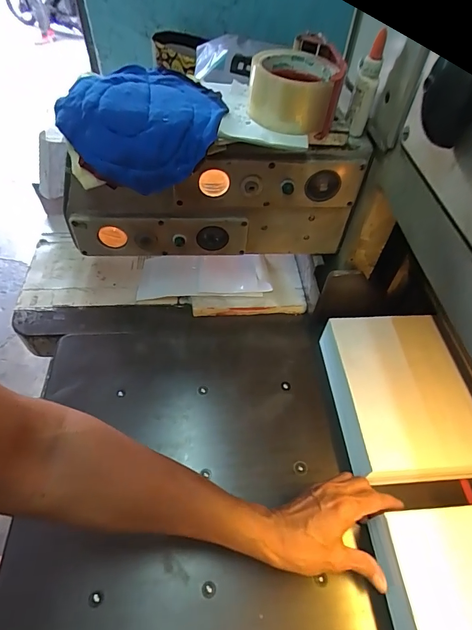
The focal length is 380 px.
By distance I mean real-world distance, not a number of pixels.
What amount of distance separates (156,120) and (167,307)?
1.010 feet

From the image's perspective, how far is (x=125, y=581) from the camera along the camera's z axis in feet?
1.298

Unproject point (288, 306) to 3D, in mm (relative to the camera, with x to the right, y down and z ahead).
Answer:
(87, -14, 618)

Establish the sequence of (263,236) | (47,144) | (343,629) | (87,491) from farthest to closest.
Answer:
(263,236) → (47,144) → (343,629) → (87,491)

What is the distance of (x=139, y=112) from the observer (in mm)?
391

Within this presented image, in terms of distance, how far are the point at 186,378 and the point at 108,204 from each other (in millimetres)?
259

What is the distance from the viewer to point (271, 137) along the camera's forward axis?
38.3 cm

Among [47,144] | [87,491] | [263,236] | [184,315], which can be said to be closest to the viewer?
[87,491]

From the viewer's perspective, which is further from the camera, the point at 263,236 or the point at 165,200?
the point at 263,236

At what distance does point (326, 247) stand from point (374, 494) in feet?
1.104

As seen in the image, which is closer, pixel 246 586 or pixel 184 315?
pixel 246 586

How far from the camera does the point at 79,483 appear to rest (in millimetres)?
286

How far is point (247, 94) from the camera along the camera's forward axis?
0.437 meters

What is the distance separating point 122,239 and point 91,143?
13.8 centimetres

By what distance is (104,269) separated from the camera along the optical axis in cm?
67.3

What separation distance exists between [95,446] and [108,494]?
3.9cm

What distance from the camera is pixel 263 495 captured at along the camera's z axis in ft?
1.484

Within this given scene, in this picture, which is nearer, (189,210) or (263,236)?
(189,210)

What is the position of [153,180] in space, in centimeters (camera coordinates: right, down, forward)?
(-8.7, -14.2, 39.4)

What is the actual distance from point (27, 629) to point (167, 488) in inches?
8.23

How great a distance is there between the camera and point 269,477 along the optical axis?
1.534ft

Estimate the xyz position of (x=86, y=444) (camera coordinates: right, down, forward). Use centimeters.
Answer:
(-11.7, 10.2, 29.4)

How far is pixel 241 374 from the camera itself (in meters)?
0.552
